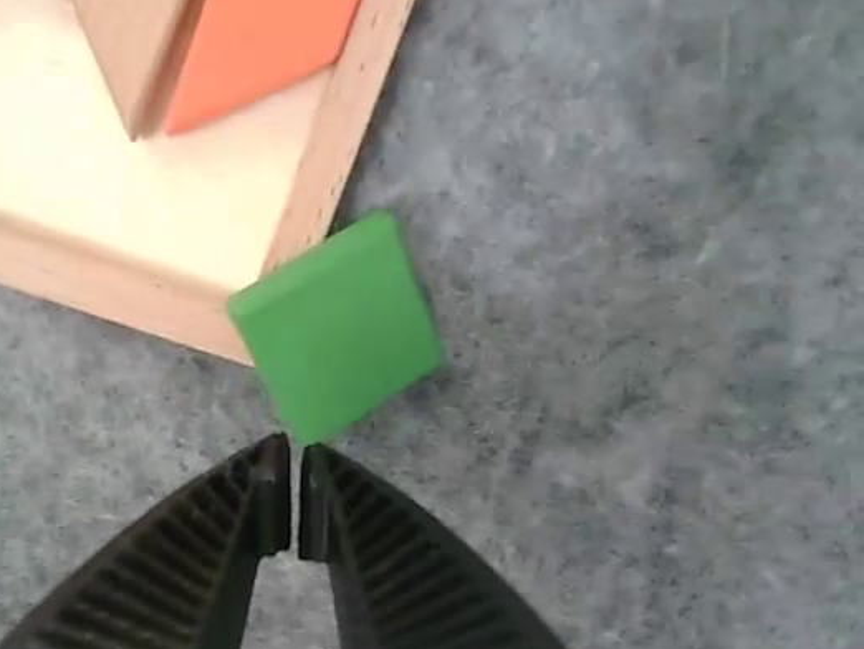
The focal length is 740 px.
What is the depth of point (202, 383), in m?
0.158
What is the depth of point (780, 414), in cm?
17.2
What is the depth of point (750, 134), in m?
0.158
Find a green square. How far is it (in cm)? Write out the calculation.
Pixel: (336, 328)
Opposite edges: (261, 378), (416, 285)
Size in pixels = √((416 - 261)² + (378 - 285)²) = 181 px
True size ≈ 3.6 cm
Distance = focal length · true size / size in pixels = 740 · 3.6 / 181 = 14.7 cm
